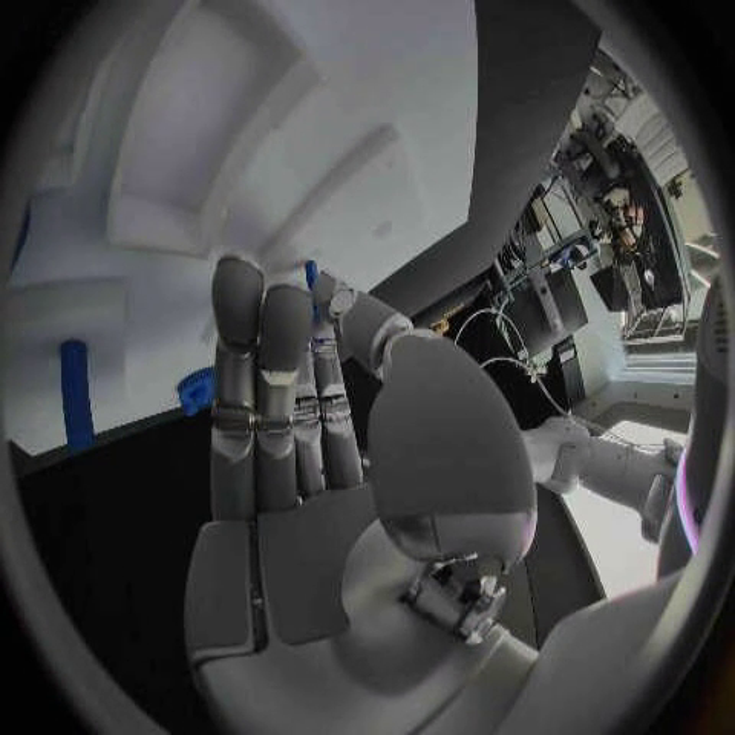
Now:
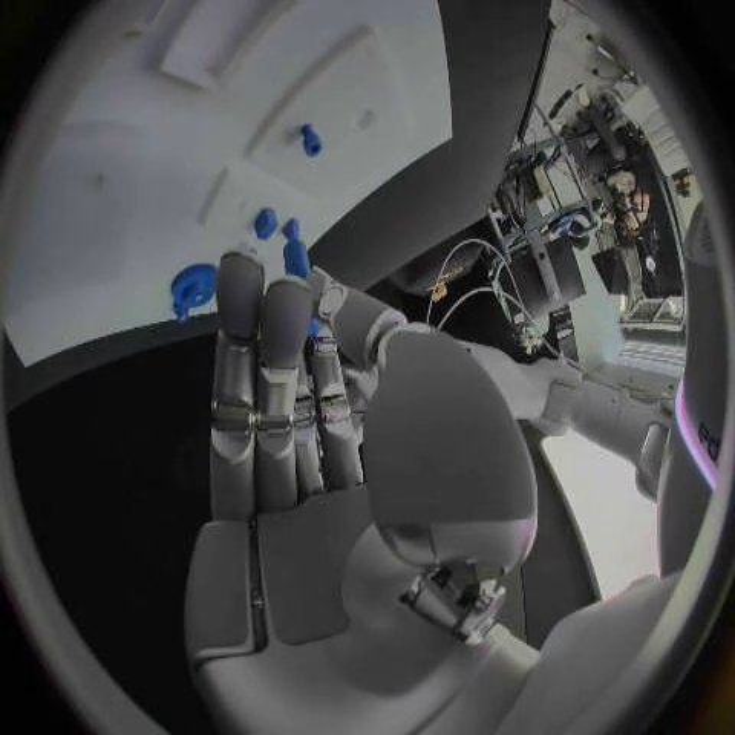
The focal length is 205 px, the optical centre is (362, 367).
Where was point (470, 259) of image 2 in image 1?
[472, 296]
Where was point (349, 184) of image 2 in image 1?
[358, 282]
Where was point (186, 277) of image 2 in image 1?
[191, 383]
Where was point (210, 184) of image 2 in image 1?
[208, 314]
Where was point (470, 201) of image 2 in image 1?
[476, 261]
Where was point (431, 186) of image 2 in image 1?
[439, 261]
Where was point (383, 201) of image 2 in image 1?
[391, 284]
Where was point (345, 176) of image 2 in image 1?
[353, 278]
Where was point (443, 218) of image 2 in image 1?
[449, 279]
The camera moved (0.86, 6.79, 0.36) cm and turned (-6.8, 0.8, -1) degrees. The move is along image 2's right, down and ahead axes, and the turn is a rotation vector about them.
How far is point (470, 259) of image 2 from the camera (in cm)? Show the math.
Same point in image 1: (472, 296)
Lens distortion: too large to triangulate
Depth ≈ 122.7 cm
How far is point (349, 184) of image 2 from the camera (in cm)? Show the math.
Same point in image 1: (358, 282)
Lens distortion: too large to triangulate
Depth ≈ 19.5 cm
